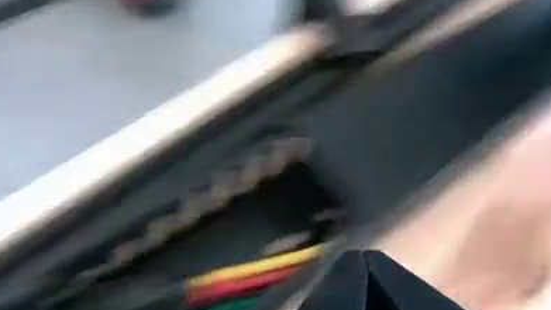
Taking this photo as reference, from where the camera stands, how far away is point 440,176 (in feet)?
0.702

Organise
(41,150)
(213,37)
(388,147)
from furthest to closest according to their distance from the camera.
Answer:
(213,37) > (41,150) > (388,147)

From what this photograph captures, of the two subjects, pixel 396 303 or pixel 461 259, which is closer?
pixel 396 303

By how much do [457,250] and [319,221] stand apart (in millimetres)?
64

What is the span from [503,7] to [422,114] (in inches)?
4.19

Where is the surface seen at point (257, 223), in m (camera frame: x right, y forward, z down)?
(-0.007, 0.194, 0.029)

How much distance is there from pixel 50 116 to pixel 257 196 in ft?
3.229

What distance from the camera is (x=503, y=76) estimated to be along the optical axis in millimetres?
247

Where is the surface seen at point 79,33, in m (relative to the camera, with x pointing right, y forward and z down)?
(-0.465, 1.182, -0.289)

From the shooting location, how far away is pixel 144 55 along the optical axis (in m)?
1.160

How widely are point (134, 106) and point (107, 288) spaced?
0.950 metres

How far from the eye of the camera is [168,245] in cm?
18.7

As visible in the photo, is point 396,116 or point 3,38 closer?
point 396,116

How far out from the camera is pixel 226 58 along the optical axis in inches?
46.16

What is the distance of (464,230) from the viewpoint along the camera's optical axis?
20.1 centimetres

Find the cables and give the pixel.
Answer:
(251, 282)

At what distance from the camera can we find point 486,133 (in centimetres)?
22.9

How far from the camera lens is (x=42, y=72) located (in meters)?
1.115
